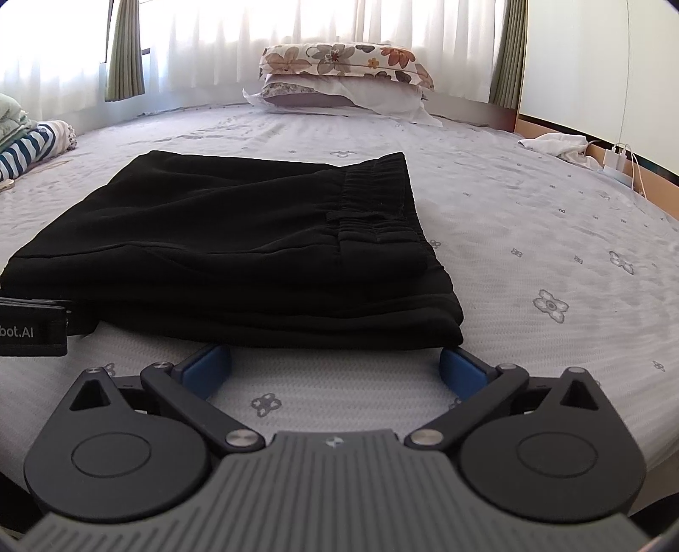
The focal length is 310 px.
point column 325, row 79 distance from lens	111.5 cm
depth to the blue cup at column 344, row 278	Not in this picture
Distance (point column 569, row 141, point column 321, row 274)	128.9 cm
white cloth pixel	column 556, row 144
